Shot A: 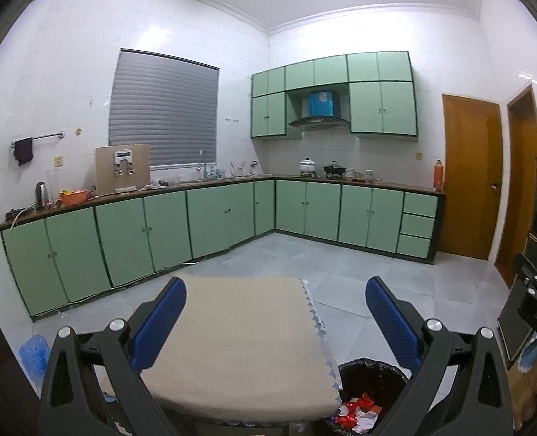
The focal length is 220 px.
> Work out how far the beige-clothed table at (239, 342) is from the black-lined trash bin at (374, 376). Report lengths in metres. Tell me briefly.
It's about 0.52 metres.
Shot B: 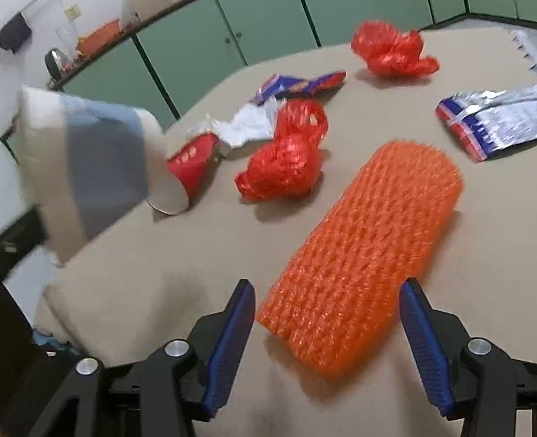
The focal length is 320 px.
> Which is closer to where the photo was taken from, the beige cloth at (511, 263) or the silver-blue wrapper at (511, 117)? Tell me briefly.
Looks like the beige cloth.
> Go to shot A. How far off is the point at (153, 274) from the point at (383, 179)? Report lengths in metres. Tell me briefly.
The distance is about 2.83 metres.
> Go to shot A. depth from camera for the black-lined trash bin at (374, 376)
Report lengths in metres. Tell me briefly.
Roughly 0.58 metres from the viewpoint.
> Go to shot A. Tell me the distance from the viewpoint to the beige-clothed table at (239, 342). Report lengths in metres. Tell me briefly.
About 0.53 metres from the camera.
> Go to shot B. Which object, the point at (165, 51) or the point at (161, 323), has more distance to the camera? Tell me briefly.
The point at (165, 51), by depth.
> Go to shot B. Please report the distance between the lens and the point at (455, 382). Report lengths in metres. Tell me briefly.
Looks like 0.06 metres.
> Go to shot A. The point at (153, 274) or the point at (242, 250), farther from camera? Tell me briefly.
Probably the point at (242, 250).
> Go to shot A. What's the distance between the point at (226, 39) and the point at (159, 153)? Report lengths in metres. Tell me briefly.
roughly 2.06 metres
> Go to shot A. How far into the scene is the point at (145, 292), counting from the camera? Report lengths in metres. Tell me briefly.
1.55 metres or so.
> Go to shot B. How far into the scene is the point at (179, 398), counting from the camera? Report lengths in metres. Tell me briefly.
0.07 metres.
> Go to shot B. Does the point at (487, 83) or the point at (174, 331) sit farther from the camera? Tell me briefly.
It's the point at (487, 83).
